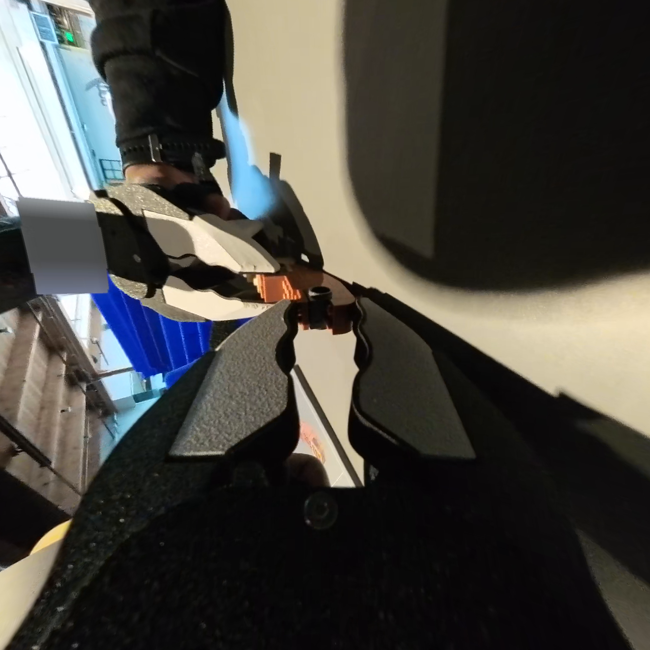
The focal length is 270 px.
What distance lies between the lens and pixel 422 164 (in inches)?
3.85

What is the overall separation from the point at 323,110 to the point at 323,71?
0.051ft

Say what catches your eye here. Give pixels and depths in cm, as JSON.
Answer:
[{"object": "assembly", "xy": [316, 309], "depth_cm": 13.2}]

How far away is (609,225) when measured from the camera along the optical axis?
61 mm

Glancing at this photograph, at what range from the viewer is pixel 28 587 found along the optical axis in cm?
43.3

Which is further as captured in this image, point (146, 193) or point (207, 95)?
point (207, 95)

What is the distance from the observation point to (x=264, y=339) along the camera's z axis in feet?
0.321

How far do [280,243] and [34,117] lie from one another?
22.802 ft

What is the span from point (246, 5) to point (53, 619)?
30.4 centimetres

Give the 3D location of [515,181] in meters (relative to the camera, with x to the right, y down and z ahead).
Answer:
(0.052, -0.039, 0.075)

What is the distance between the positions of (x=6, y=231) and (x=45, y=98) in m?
6.886

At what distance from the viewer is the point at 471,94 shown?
8.0cm

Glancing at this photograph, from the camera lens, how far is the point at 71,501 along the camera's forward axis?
431.7 centimetres

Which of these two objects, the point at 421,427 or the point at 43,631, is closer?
the point at 43,631

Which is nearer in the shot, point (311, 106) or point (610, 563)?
point (610, 563)

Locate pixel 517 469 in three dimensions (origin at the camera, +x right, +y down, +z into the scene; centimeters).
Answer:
(4.2, 3.2, 6.0)

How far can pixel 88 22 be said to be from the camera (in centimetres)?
397.0

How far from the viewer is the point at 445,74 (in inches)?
3.35
